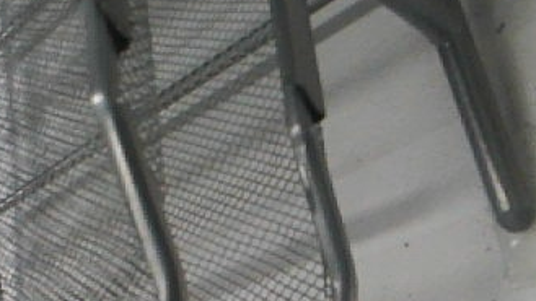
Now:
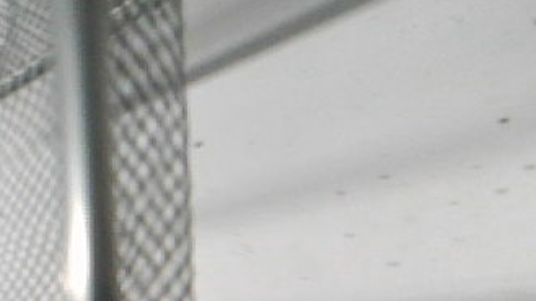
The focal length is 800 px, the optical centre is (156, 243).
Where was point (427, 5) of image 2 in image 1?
out of view
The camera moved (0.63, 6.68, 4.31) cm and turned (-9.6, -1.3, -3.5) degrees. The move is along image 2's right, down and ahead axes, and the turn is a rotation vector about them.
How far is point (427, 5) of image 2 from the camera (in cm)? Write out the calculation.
Match in image 1: out of view, so can't triangulate
Depth ≈ 19.7 cm
